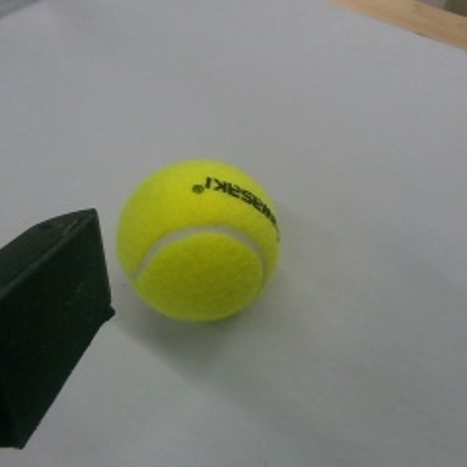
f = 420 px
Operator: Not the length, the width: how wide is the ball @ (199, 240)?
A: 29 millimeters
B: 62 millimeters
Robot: B: 62 millimeters
